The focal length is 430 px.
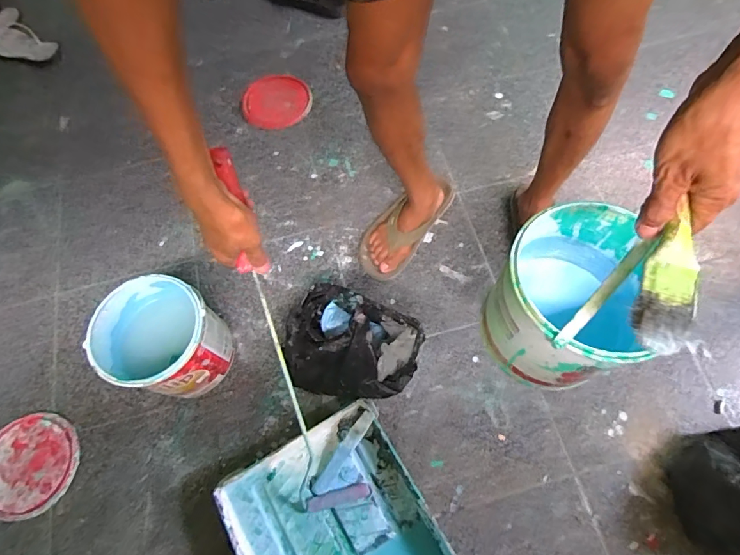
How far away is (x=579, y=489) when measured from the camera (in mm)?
763

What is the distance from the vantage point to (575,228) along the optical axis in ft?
1.784

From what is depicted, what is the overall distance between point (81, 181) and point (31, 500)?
726 millimetres

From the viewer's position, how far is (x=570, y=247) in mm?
576

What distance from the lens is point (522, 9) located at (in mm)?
1234

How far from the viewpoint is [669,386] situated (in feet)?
2.710

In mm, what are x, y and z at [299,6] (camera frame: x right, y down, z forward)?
(-208, -801, 1270)

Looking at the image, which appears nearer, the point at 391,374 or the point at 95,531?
the point at 391,374

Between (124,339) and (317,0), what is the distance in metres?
1.074

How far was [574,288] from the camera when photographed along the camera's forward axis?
0.598 metres

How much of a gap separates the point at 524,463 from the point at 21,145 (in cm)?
160.0

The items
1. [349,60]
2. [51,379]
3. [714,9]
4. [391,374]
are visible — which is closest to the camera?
[349,60]

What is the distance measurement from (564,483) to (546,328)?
0.479m

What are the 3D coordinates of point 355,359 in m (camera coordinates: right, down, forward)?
(-0.024, 0.138, 0.727)

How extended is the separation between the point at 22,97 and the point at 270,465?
4.536ft

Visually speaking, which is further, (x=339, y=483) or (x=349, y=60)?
(x=339, y=483)

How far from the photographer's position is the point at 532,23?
3.995ft

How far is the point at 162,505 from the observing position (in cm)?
77.3

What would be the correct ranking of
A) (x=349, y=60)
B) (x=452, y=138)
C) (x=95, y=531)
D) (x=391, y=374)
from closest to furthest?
1. (x=349, y=60)
2. (x=391, y=374)
3. (x=95, y=531)
4. (x=452, y=138)

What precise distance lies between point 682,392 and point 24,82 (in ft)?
6.326

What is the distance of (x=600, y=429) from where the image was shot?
31.64 inches

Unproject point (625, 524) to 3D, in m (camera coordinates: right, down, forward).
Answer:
(0.438, 0.423, 0.741)

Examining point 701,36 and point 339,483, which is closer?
point 339,483
